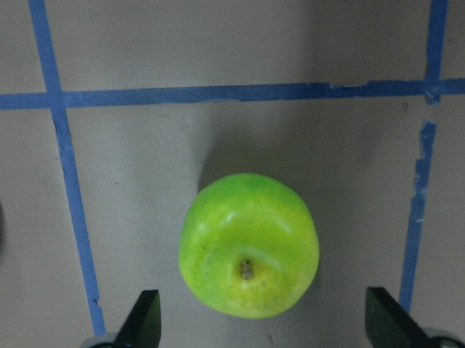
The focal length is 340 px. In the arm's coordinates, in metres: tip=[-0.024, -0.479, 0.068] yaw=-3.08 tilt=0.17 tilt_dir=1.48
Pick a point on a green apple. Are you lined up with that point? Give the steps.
Green apple: at (248, 246)
Going straight down, the gripper lands at: (258, 274)
Offset right in the picture: about -0.006 m
Offset up in the picture: about 0.015 m
Picture right, in the arm's axes = (cos(yaw), sin(yaw)) = (cos(-3.08), sin(-3.08)) = (-0.998, -0.062)
Picture up, in the arm's axes = (-sin(yaw), cos(yaw)) = (0.062, -0.998)
Move = offset right * picture right + offset up * picture up = -0.006 * (-0.998, -0.062) + 0.015 * (0.062, -0.998) = (0.007, -0.015) m
Target = tip + move = (-0.024, -0.479) + (0.007, -0.015) = (-0.017, -0.494) m
Distance to move = sqrt(0.007^2 + (-0.015)^2) = 0.017 m
Lined up (within 0.02 m)? 0.017 < 0.02, so yes
